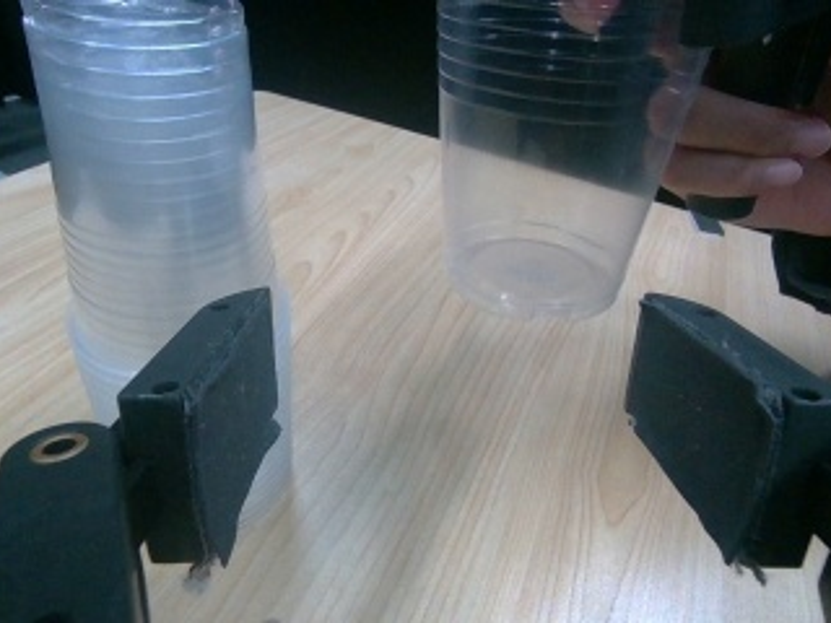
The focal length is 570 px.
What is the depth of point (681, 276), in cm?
42.3
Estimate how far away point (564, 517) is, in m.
0.25
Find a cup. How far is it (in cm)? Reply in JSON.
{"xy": [570, 73], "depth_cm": 11.0}
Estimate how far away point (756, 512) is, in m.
0.07
